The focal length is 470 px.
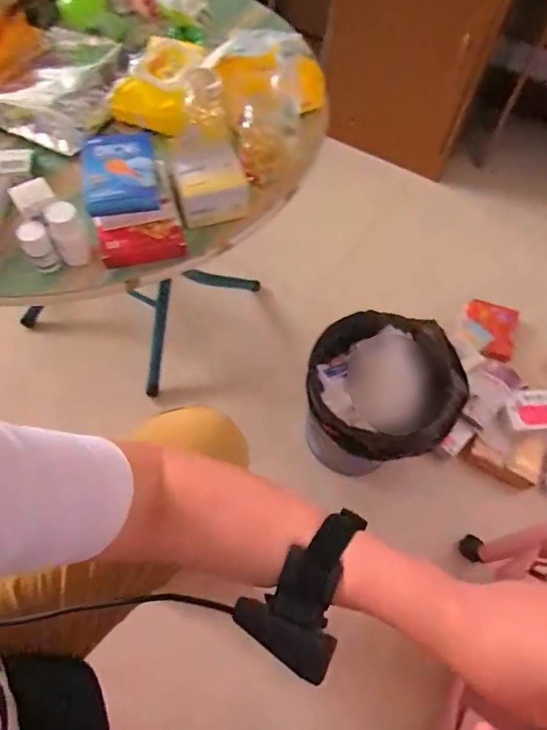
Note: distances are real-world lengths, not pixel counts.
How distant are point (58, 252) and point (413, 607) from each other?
0.436 metres

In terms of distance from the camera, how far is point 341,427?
72.4 centimetres

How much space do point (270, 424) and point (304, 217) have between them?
2.044ft

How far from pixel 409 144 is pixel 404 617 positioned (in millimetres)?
1225

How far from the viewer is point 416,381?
71.9cm

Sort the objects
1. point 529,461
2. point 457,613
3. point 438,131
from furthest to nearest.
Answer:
point 438,131 > point 529,461 > point 457,613

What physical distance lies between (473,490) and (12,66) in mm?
970

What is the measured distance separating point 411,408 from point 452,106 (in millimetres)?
830

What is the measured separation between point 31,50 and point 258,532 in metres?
0.674

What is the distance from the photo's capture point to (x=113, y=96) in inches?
22.01

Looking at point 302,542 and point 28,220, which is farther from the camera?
point 28,220

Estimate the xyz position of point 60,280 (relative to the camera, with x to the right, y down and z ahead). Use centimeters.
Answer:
(-21.3, -8.5, 47.3)

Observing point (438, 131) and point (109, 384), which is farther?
point (438, 131)

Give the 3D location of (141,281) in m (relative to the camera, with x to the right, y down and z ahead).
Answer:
(-0.134, -0.085, 0.481)

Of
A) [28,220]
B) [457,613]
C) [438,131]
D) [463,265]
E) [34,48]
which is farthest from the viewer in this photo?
[463,265]

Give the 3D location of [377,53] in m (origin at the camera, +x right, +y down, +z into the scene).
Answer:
(0.217, -0.654, 0.994)

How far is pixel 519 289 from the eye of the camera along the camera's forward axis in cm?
155.9

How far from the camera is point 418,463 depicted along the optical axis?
92.5 centimetres

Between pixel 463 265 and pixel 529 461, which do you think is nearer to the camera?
pixel 529 461

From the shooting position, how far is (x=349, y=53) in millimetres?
1001

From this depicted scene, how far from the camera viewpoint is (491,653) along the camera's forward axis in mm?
274

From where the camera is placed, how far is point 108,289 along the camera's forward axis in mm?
486

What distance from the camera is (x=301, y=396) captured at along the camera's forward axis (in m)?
0.986
